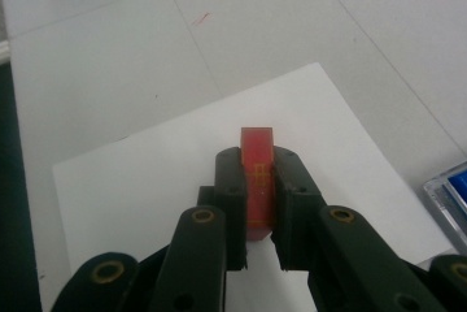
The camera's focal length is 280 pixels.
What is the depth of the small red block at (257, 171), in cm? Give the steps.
Physical size: about 3.9 cm
Edges: (256, 127), (260, 238)
Size in pixels = sqrt((260 - 256)^2 + (238 - 127)^2) = 111 px
Distance from the camera = focal length * physical size / size in pixels = 280 * 3.9 / 111 = 9.8 cm
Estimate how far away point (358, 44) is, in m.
0.158
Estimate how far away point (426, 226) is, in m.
0.118
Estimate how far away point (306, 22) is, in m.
0.166
